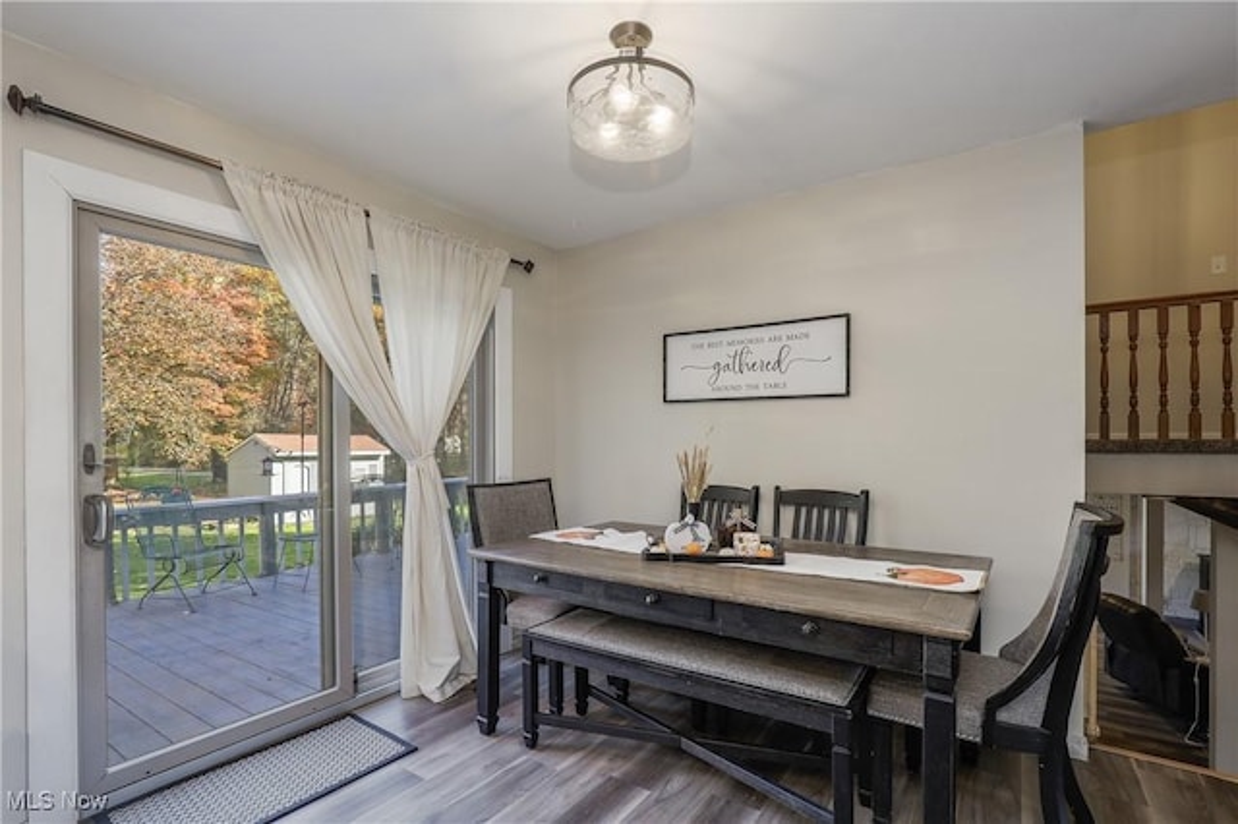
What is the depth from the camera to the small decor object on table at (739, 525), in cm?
239.1
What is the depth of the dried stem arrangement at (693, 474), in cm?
254.9
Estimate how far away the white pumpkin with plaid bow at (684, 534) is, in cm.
233.0
